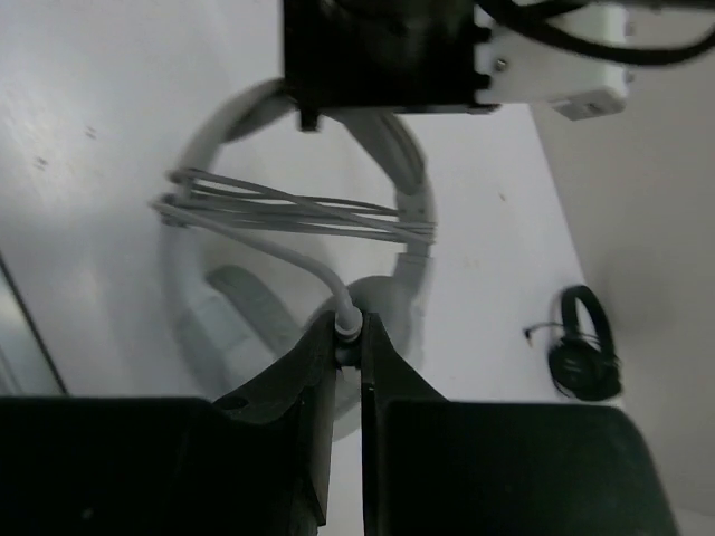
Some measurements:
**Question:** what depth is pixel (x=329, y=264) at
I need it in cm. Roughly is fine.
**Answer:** 45 cm.

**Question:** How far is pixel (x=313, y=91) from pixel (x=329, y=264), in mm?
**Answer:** 263 mm.

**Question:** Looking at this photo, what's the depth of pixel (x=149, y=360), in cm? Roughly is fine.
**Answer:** 34 cm.

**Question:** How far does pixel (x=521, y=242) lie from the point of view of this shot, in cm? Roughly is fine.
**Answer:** 64 cm.

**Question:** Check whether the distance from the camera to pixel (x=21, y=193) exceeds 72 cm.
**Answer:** Nope.

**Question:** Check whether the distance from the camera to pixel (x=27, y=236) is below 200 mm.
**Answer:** Nope.

